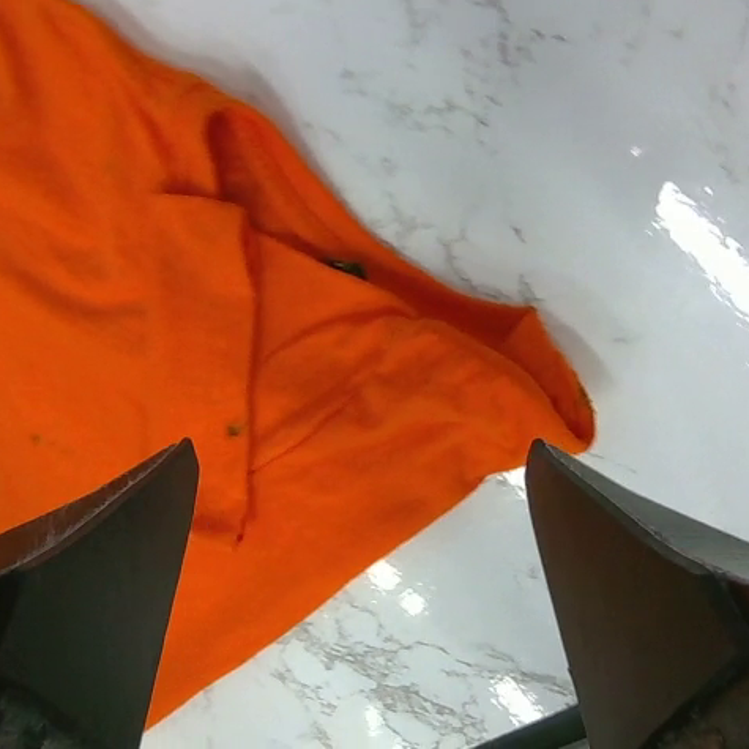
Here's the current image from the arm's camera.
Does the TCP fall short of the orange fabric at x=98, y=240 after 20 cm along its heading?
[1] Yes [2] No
2
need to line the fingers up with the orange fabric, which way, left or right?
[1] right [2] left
2
